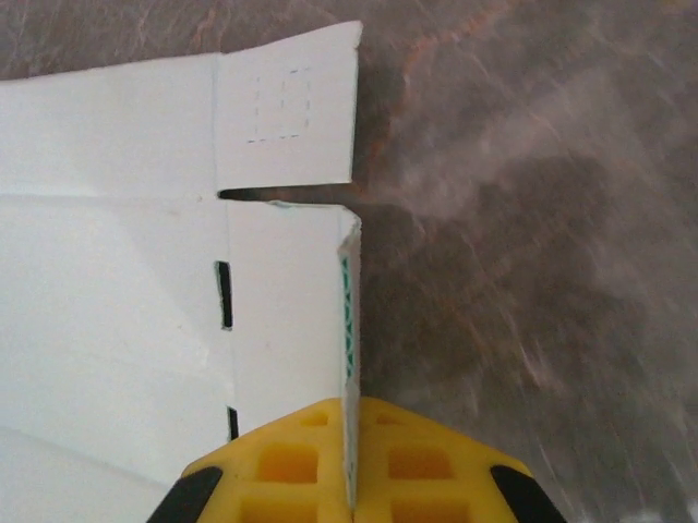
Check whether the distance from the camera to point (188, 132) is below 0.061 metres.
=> No
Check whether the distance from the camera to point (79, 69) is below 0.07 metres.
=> No
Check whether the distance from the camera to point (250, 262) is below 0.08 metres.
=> No
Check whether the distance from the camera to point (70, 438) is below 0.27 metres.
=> Yes
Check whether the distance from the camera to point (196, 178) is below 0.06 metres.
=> No
